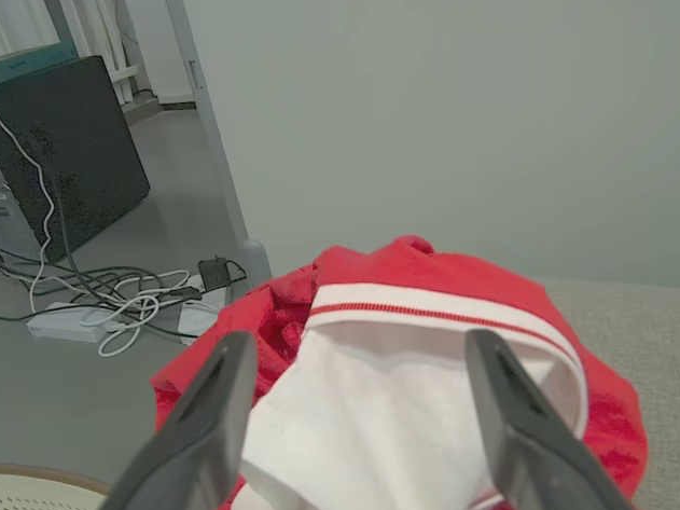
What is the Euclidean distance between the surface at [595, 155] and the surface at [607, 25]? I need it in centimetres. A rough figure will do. 13 cm
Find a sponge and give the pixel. I don't see any sponge in this image.
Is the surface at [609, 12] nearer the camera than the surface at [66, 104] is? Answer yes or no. yes
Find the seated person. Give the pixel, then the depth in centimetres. No seated person in view, so I can't say.
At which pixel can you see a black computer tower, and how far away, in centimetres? [49, 153], 127 cm
